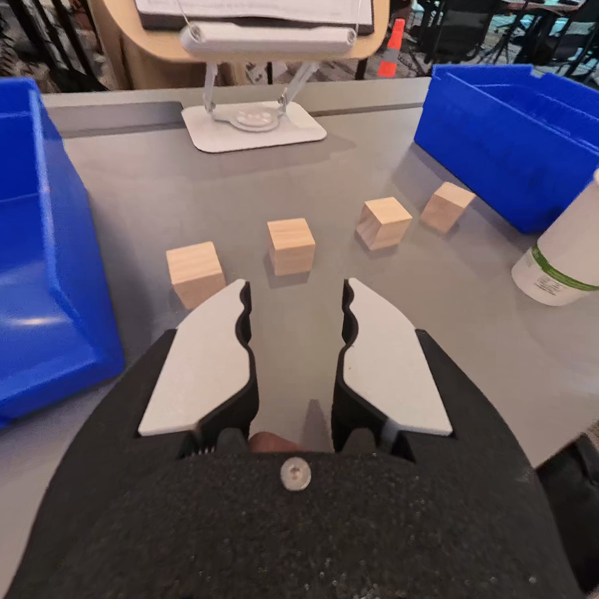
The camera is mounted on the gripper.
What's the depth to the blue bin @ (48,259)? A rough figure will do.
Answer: 0.12 m
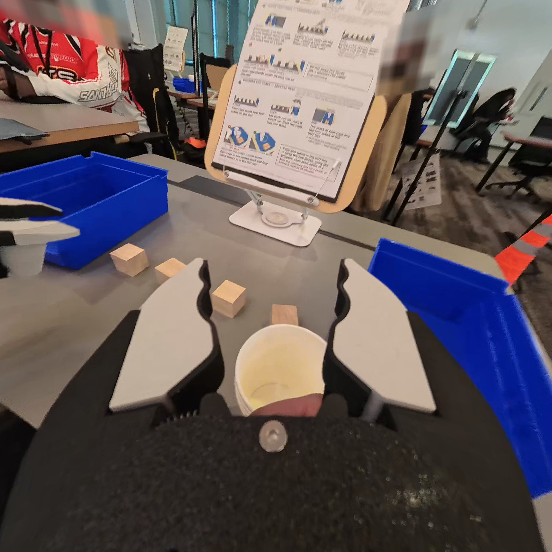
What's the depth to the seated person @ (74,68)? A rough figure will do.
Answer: 0.98 m
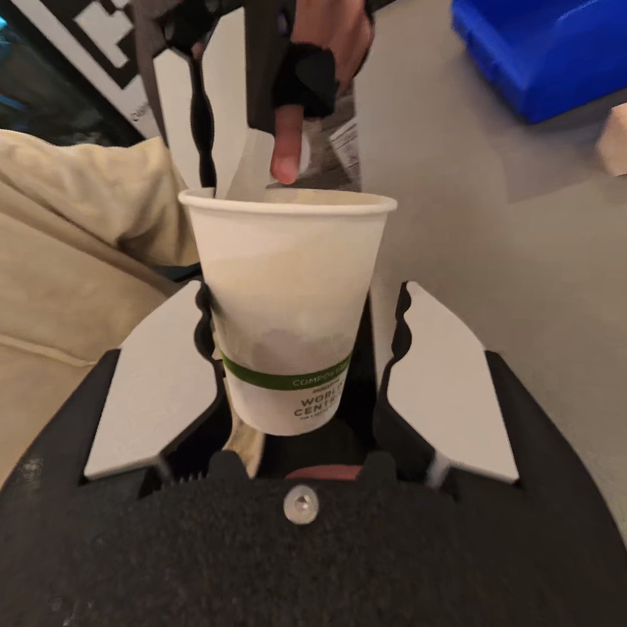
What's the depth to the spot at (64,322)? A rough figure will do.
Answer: 0.32 m
